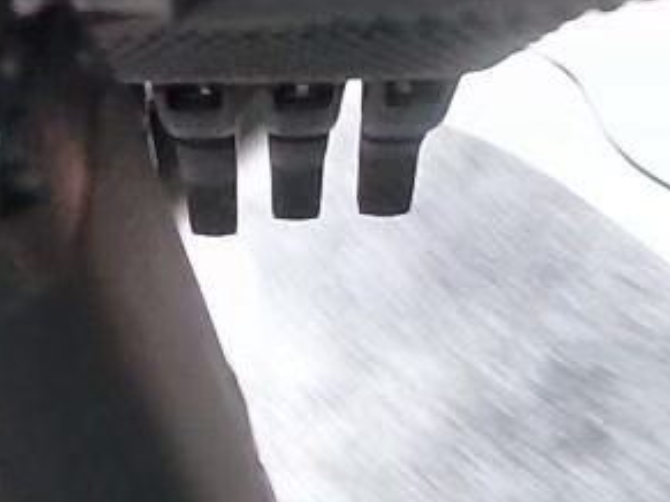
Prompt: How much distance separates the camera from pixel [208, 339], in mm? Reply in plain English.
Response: The distance from the camera to pixel [208, 339] is 83 millimeters.

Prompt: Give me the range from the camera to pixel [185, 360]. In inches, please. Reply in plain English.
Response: The distance between the lens and pixel [185, 360] is 3.0 inches.

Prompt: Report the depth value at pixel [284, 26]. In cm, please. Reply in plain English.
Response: Pixel [284, 26] lies at roughly 7.0 centimeters from the camera.

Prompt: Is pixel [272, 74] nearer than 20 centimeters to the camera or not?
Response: yep

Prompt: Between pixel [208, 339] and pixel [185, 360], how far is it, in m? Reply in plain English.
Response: As the crow flies, pixel [185, 360] to pixel [208, 339] is 0.007 meters.

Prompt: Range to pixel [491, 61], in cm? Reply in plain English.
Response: Relative to the camera, pixel [491, 61] sits at a depth of 7.9 centimeters.

